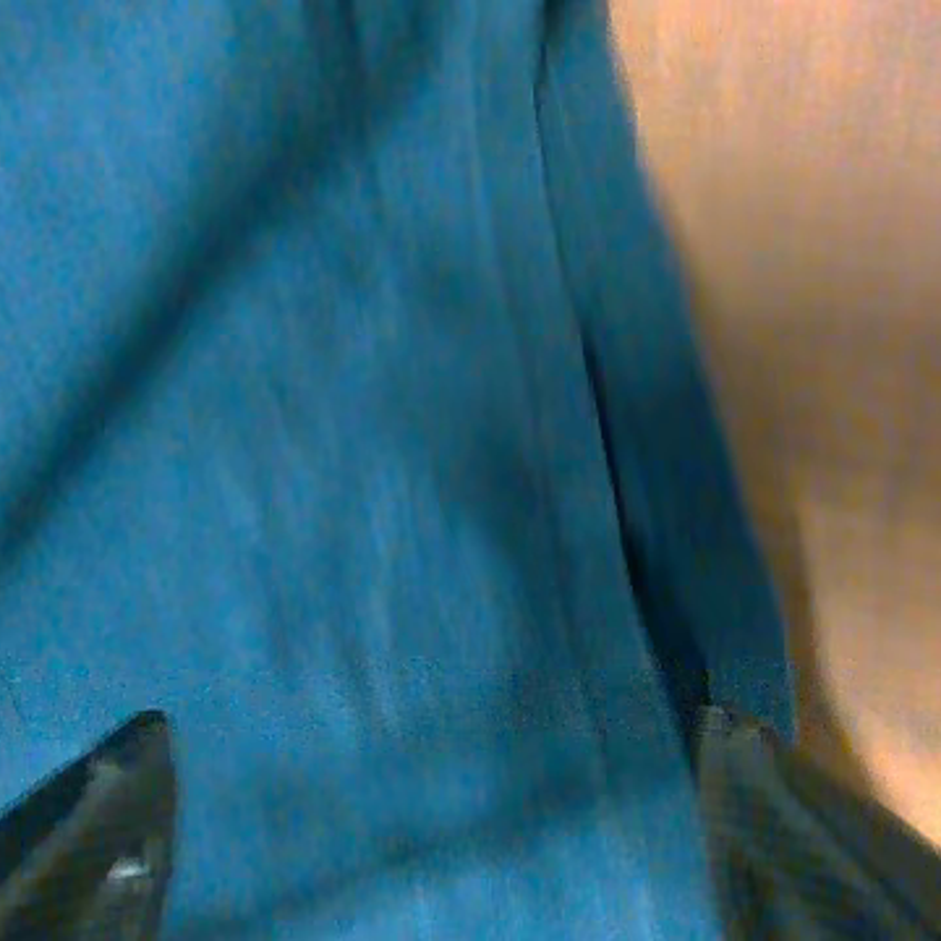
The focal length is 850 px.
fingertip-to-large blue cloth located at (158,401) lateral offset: left: 2.4 inches
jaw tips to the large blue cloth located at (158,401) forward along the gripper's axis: 4.1 inches
